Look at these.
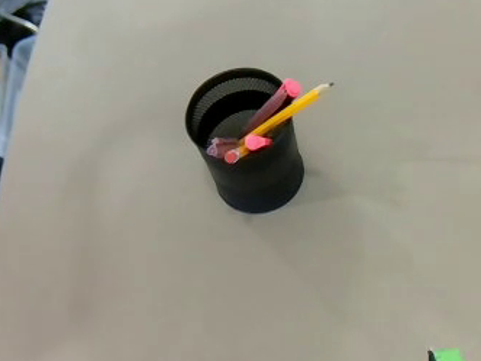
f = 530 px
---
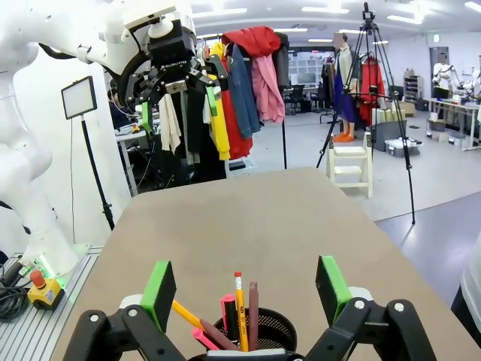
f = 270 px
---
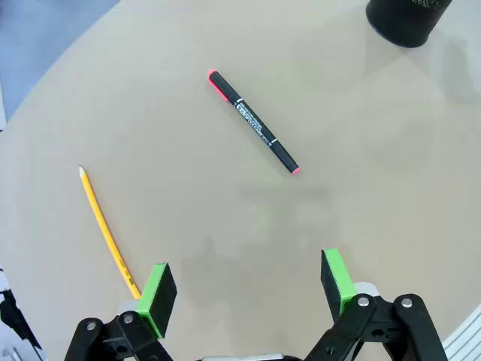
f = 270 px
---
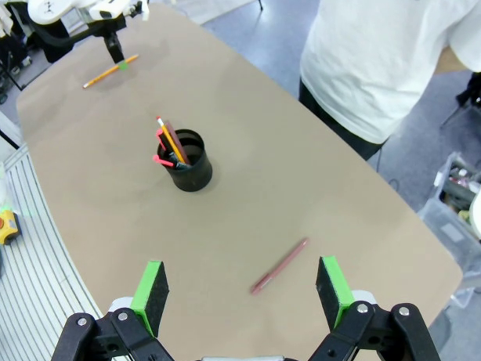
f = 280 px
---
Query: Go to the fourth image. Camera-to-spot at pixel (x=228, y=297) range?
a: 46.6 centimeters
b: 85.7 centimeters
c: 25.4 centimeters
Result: a
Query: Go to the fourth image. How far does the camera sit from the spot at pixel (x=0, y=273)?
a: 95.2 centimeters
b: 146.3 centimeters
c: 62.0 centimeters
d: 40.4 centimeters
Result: c
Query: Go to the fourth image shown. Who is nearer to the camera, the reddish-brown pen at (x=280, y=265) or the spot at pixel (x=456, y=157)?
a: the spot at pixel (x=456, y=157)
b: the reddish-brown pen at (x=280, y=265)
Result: b
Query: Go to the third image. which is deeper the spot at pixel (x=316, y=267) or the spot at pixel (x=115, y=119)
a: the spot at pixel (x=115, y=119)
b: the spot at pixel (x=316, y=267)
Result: a
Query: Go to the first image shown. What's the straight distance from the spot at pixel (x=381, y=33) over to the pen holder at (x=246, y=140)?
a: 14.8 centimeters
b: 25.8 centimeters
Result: b
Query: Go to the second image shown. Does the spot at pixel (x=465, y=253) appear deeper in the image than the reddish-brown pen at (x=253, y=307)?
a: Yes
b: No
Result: a
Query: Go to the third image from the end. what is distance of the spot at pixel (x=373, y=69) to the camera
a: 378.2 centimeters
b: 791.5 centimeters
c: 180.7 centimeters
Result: a
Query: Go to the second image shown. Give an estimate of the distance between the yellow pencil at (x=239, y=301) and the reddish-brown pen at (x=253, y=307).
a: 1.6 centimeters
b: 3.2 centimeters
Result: a
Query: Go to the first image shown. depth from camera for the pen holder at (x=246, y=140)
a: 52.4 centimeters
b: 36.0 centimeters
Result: b
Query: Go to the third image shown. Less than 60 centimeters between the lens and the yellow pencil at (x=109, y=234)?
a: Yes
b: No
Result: a
